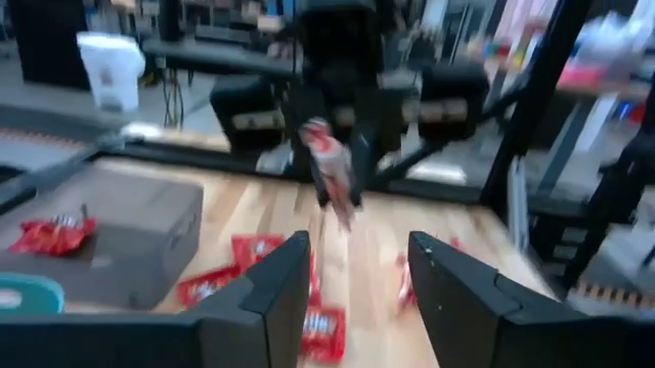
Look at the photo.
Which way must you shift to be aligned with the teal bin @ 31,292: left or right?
left

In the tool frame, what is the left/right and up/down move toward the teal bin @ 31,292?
left 23.7 cm and down 10.5 cm

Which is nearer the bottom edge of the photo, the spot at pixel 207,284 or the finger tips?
the spot at pixel 207,284

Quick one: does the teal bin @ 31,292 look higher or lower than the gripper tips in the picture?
lower

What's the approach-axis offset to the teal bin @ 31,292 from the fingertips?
10.9 cm

